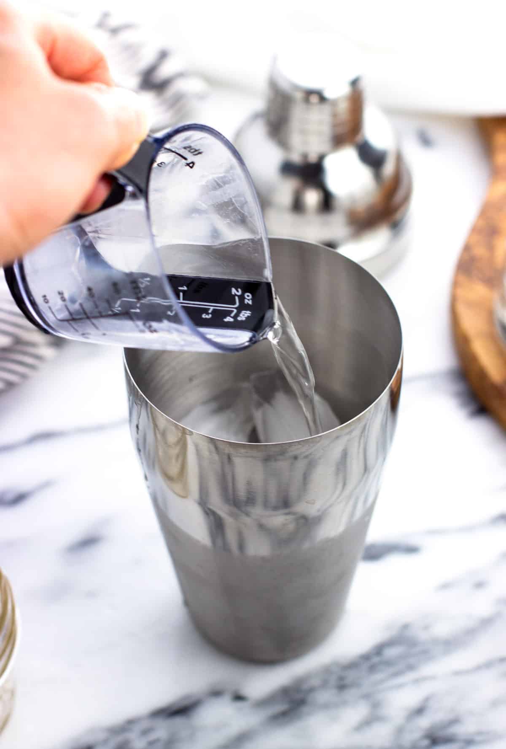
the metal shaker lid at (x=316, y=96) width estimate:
1.5 in
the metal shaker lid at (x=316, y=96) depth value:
22.1 in
